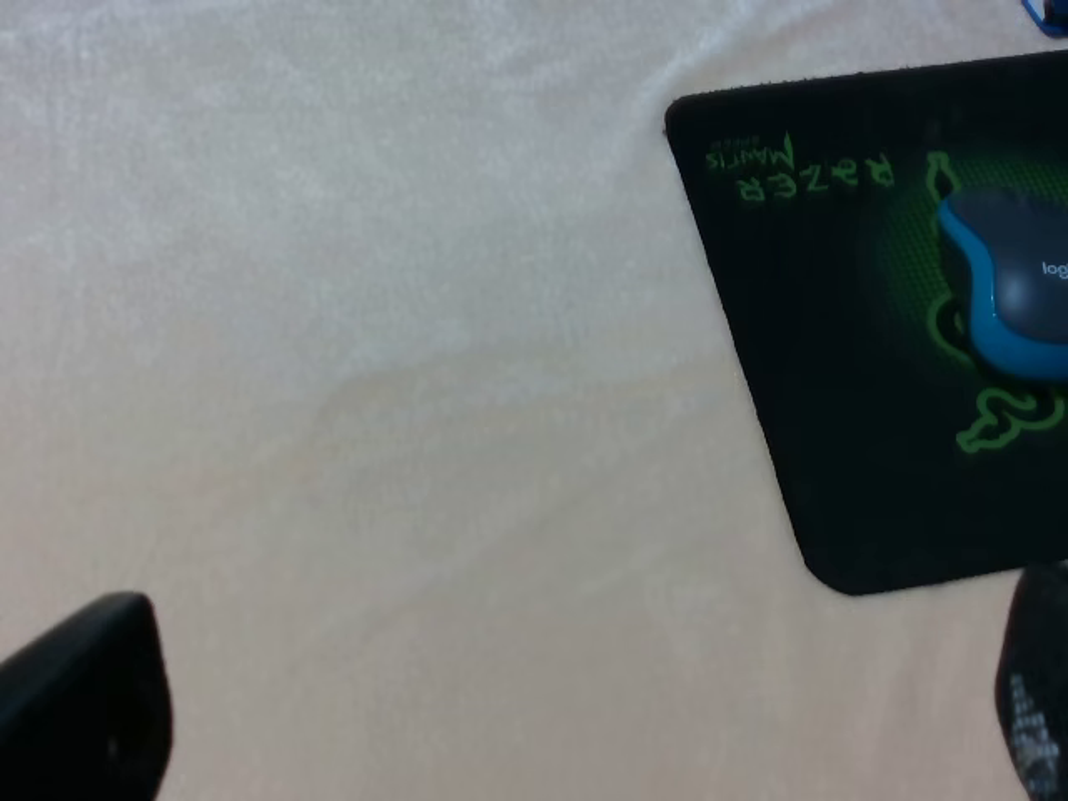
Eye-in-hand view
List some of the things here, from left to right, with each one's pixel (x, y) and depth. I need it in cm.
1. black mouse pad: [900, 463]; 38.4 cm
2. blue computer mouse: [1005, 252]; 39.2 cm

